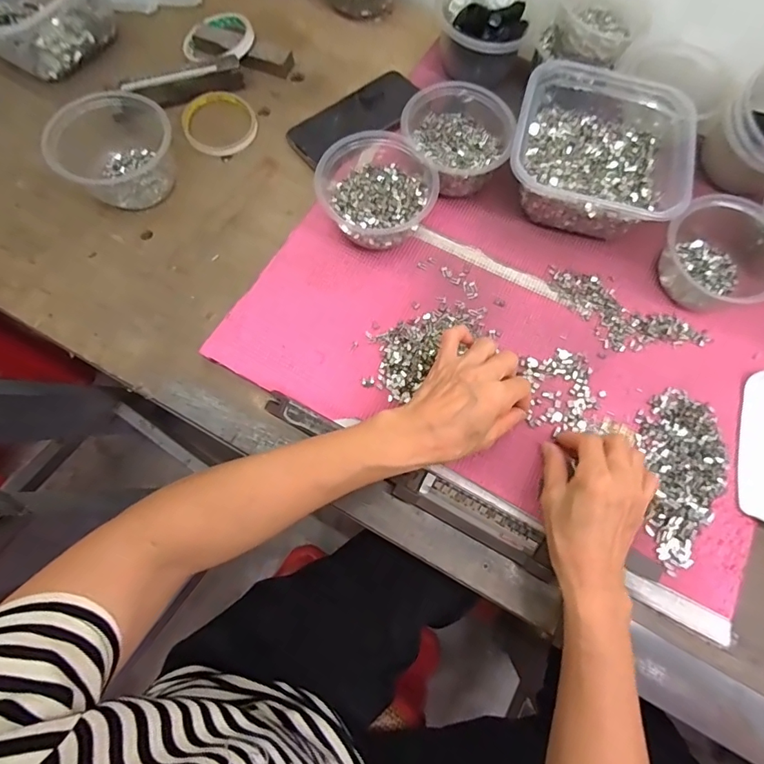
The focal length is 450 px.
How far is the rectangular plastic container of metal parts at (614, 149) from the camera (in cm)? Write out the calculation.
Edge pixels: (510, 150), (696, 149)
Real size ≈ 19.9 cm
Size in pixels = √((696 - 510)² + (150 - 149)²) = 186 px
Depth = focal length · real size / size in pixels = 450 · 19.9 / 186 = 48.1 cm
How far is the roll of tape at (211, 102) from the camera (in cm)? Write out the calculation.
Edge pixels: (180, 123), (258, 123)
Real size ≈ 9.0 cm
Size in pixels = 258 - 180 = 78 px
Depth = focal length · real size / size in pixels = 450 · 9.0 / 78 = 51.9 cm
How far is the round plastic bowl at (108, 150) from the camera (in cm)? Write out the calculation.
Edge pixels: (40, 146), (170, 146)
Real size ≈ 13.6 cm
Size in pixels = 170 - 40 = 130 px
Depth = focal length · real size / size in pixels = 450 · 13.6 / 130 = 47.1 cm
